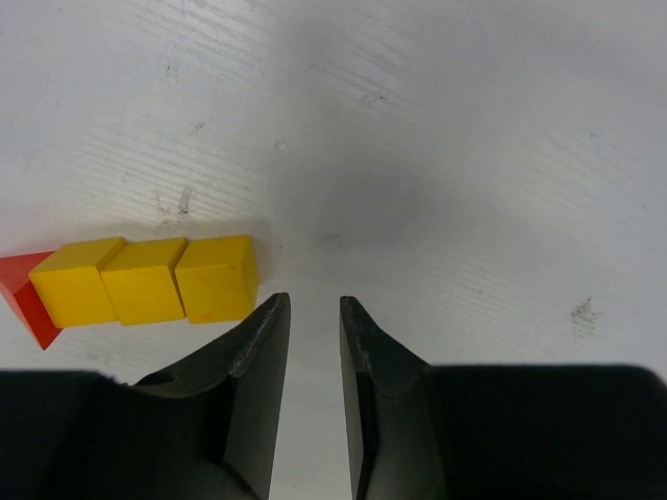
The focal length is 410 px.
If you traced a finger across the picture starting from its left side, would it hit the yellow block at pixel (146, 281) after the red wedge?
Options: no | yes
yes
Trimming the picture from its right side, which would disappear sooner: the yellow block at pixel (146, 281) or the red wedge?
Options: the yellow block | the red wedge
the yellow block
